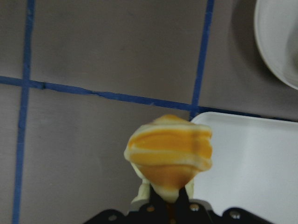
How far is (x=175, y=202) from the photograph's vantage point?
12.9 cm

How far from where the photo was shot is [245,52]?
1.058ft

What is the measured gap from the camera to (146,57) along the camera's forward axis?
31.1cm

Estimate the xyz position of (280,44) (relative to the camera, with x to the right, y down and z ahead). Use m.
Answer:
(0.190, -0.099, 0.316)

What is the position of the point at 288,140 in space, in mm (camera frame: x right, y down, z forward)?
(217, 45, 338)

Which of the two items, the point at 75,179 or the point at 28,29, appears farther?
the point at 75,179

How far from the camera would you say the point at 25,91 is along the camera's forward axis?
30.1cm

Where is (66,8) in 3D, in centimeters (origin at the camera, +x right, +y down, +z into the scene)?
(-11.4, -14.0, 29.3)

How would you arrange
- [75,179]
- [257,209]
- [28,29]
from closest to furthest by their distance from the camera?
[28,29]
[75,179]
[257,209]

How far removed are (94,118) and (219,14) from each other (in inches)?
9.25

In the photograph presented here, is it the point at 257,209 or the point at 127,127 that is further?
the point at 257,209

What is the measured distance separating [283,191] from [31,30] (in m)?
0.447

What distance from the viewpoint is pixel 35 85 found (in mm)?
302

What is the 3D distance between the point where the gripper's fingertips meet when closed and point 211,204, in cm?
21.6

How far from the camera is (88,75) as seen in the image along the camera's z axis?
30.6cm

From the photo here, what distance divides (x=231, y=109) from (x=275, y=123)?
7.3 cm

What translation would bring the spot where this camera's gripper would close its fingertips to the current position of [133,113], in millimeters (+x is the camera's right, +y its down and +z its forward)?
(-37, -56, 158)

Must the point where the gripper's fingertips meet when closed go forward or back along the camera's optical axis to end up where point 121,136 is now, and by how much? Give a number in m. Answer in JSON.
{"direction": "forward", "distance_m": 0.161}

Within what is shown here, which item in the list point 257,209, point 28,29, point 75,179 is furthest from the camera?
point 257,209

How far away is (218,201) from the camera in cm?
34.0

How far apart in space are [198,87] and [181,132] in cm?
20.3

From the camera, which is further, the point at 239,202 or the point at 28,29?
the point at 239,202

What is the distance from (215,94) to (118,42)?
0.161 metres

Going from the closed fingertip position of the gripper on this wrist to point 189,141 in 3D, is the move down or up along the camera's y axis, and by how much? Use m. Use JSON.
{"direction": "up", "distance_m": 0.040}

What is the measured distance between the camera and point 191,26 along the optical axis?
1.020ft

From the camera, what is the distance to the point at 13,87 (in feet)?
0.982

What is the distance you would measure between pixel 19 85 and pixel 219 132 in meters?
0.296
